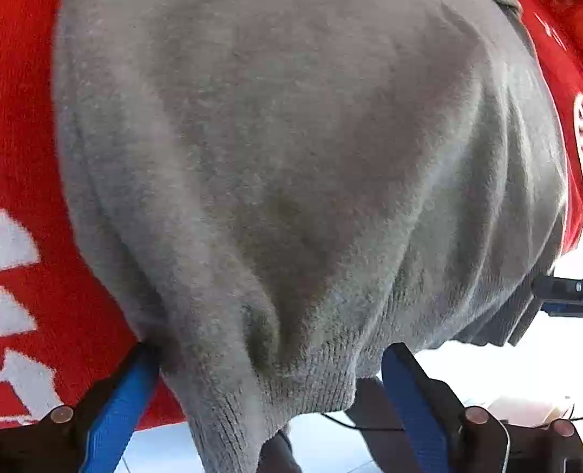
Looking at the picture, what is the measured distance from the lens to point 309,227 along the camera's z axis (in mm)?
114

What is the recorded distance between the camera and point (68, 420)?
2.45 inches

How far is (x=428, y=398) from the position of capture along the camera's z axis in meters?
0.08

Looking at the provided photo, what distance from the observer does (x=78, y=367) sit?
4.65 inches

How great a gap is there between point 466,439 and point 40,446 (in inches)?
4.06

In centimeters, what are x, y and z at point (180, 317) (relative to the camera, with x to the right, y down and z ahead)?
(-3.3, 2.4, 9.5)

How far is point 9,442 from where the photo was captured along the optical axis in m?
0.05

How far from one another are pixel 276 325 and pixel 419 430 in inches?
2.29

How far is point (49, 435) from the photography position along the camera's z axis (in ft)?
0.18

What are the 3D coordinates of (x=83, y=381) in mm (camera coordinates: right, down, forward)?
(-91, 63, 119)

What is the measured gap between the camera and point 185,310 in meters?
0.10

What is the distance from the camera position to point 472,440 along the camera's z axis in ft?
0.21

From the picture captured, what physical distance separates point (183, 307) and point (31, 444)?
60 mm

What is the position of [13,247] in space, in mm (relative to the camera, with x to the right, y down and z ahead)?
(-111, 3, 103)

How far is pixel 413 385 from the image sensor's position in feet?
0.29
